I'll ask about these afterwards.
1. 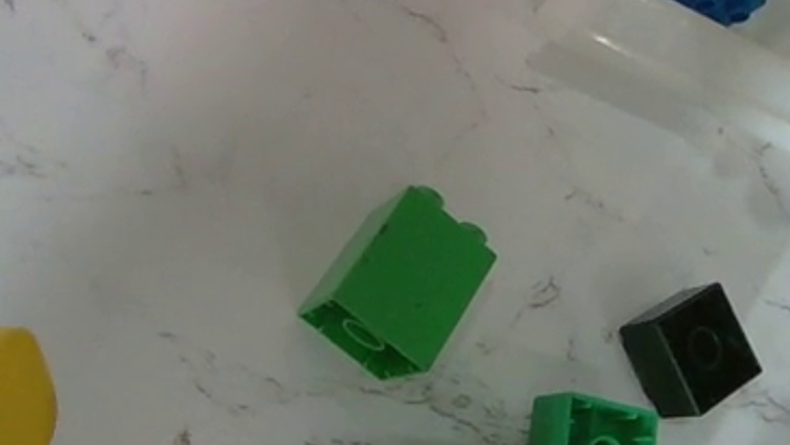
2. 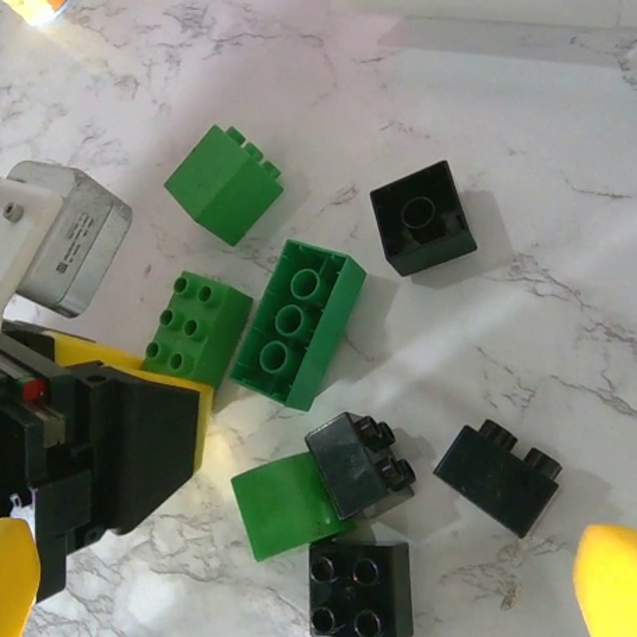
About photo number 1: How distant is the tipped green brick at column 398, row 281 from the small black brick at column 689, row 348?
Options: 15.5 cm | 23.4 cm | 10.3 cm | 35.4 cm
10.3 cm
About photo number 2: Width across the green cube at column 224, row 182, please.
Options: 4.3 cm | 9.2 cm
4.3 cm
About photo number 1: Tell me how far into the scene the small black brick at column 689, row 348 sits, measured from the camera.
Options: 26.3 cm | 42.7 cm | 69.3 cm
26.3 cm
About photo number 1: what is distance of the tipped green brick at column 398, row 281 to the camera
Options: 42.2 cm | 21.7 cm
21.7 cm
